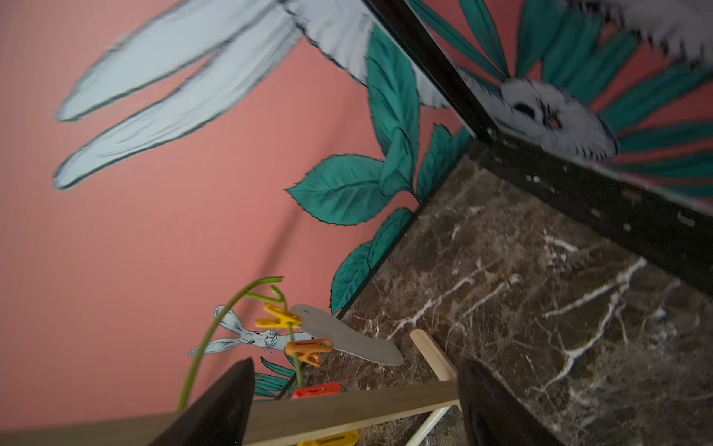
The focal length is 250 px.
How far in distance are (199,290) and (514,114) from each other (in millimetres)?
652

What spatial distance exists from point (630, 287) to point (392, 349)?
34.2 cm

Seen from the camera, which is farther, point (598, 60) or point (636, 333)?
point (636, 333)

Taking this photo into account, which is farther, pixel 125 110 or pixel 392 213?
pixel 392 213

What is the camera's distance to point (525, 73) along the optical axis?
0.970 feet

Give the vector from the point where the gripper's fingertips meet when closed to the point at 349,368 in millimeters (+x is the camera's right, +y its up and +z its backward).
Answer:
(-9, -245, -475)

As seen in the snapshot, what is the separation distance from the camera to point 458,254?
0.449 m

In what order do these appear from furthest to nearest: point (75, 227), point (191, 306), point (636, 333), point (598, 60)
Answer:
point (191, 306) > point (75, 227) > point (636, 333) > point (598, 60)

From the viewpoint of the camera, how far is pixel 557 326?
31.7 centimetres

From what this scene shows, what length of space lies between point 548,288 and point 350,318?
1.343 ft

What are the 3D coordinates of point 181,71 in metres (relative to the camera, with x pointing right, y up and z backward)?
(-0.221, 0.189, -0.321)

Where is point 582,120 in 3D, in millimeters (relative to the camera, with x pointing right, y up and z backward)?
(274, 122, -297)

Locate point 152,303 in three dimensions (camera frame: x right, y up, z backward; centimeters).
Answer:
(-39.0, -13.3, -48.3)

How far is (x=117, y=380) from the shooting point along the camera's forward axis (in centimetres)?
55.2

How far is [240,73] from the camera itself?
34.1 centimetres

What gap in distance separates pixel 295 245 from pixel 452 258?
1.023ft

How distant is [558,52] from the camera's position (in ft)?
0.767

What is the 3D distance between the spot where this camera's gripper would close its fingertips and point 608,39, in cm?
28.3

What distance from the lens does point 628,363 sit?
0.265 meters

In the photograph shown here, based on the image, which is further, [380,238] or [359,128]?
[380,238]

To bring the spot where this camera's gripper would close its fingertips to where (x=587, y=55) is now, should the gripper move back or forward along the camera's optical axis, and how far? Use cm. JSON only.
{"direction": "forward", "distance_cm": 11.9}

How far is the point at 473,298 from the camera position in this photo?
1.336 feet

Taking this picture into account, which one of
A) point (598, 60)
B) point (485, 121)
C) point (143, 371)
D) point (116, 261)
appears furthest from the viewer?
point (143, 371)

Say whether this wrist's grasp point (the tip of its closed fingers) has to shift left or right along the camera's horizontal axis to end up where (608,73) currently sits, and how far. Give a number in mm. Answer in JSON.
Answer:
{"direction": "right", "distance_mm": 221}

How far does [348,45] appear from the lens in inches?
14.42

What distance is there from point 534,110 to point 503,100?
0.172ft

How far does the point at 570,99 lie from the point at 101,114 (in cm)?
56.7
